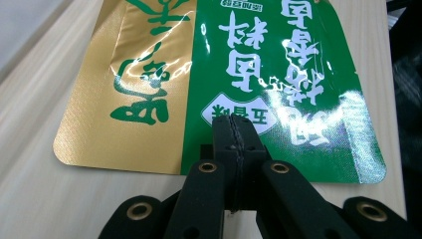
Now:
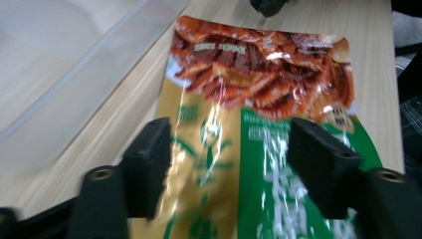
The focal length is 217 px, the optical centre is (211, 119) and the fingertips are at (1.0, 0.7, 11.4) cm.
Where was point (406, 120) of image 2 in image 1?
[396, 86]
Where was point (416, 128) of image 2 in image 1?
[407, 95]
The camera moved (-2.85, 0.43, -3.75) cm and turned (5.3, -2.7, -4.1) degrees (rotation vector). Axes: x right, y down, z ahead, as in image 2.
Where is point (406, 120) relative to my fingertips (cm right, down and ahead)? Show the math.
In image 1: (396, 86)
Lens distortion: small
Corrected for the turn = (396, 86) rotated by (-5.3, 2.7, 4.1) degrees = (414, 119)
Disparity in x = 414 - 406 = 8 px, too small to triangulate
Estimated depth ≈ 24.8 cm
Right of the camera ≈ 22.6 cm
Down from the camera ≈ 0.1 cm
Offset = (right, down, depth) - fingertips = (22.6, 0.1, 24.8) - (1.0, 0.7, 11.4) = (21.6, -0.6, 13.4) cm
Between the fingers? no
